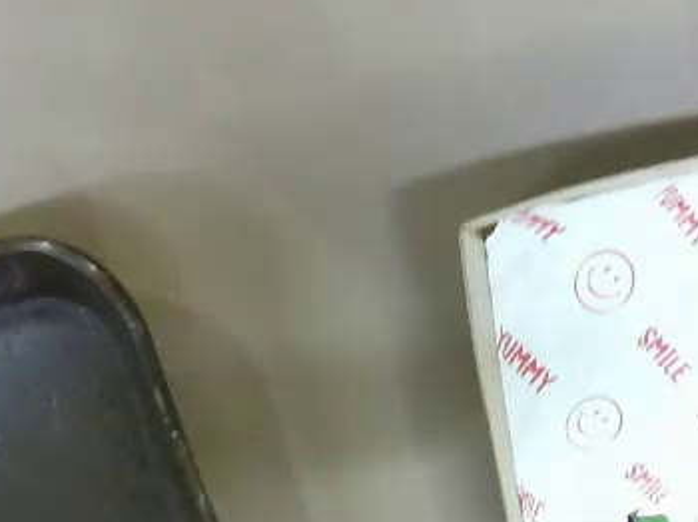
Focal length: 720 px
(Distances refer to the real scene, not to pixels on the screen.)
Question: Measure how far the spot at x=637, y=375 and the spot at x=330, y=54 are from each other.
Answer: 12.3cm

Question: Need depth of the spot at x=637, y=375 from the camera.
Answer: 19.4cm

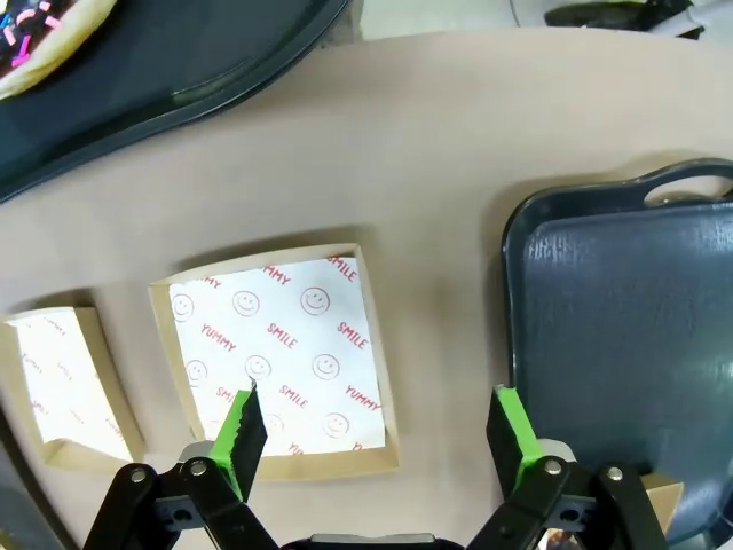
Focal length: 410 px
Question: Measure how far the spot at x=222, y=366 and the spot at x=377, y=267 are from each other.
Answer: 12.2cm

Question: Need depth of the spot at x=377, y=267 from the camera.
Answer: 24.4cm

